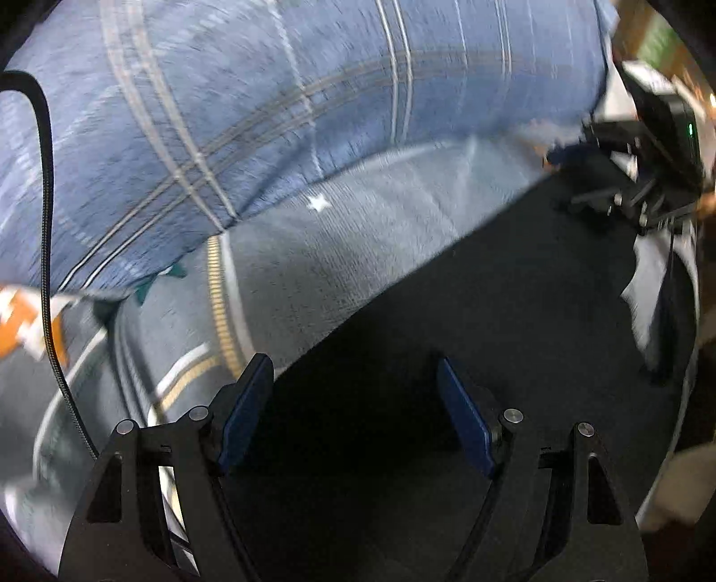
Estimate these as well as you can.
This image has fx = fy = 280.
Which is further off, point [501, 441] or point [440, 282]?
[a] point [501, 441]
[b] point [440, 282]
[b]
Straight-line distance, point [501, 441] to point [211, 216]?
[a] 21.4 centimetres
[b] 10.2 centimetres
[a]
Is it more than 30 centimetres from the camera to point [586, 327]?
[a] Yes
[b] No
[b]
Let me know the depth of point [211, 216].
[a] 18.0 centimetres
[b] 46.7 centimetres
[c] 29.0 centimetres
[a]
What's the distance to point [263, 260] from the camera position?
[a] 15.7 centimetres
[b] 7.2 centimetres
[a]
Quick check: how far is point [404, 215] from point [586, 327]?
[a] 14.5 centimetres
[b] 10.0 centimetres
[a]
